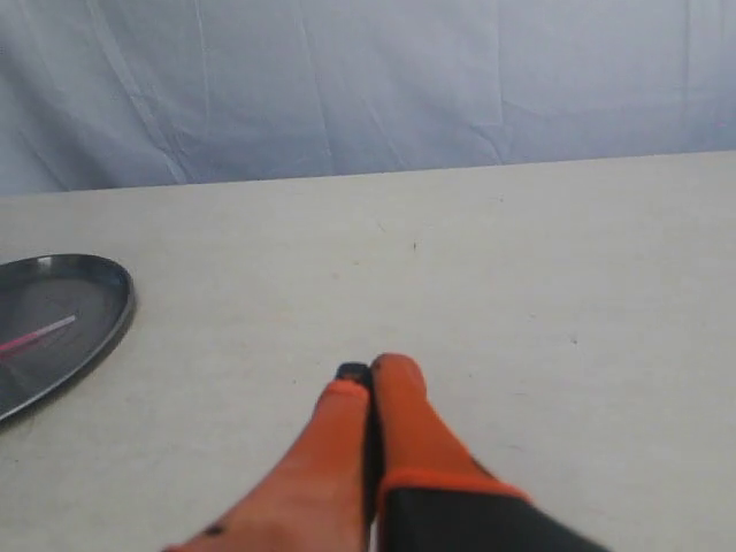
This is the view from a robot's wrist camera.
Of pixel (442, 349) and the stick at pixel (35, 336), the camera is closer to pixel (442, 349).
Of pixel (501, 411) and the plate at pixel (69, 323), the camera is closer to pixel (501, 411).
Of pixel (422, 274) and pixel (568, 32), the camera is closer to pixel (422, 274).
